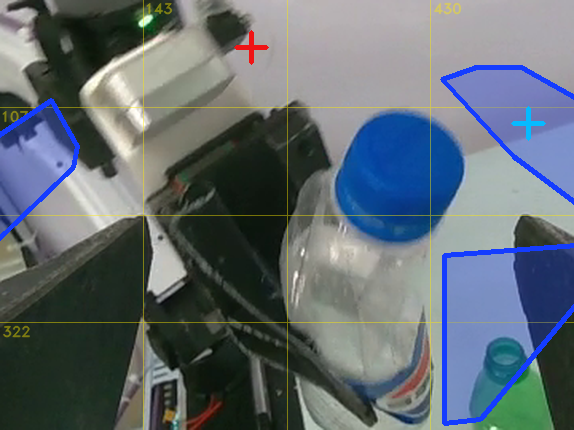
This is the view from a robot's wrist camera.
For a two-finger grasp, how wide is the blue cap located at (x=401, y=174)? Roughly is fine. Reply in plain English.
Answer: 29 mm wide.
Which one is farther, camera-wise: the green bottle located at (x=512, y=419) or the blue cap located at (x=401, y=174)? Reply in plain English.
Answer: My answer is the green bottle.
